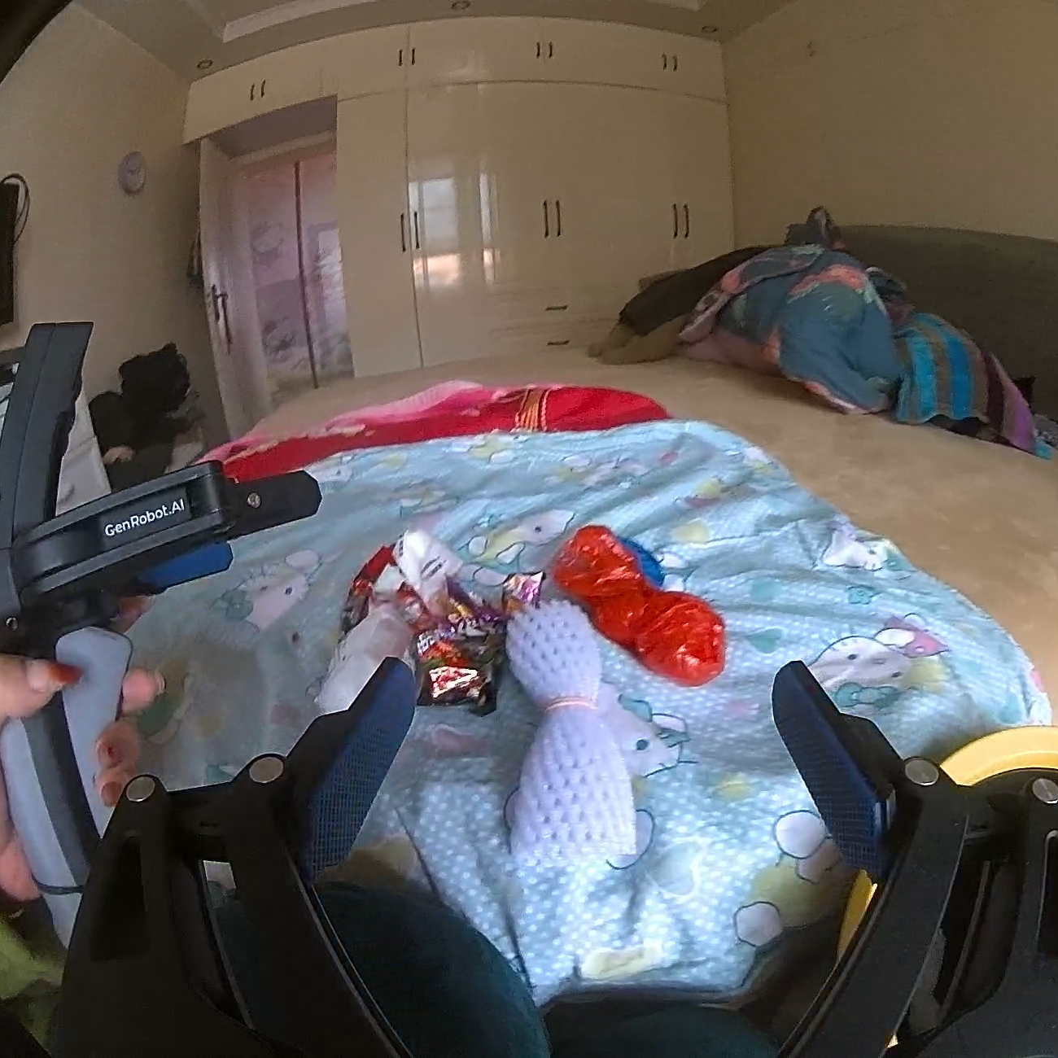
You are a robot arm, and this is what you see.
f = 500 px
The red crumpled plastic bag has a width of 49 millimetres.
Along the camera's viewing axis, the red crumpled plastic bag is 314 millimetres out.
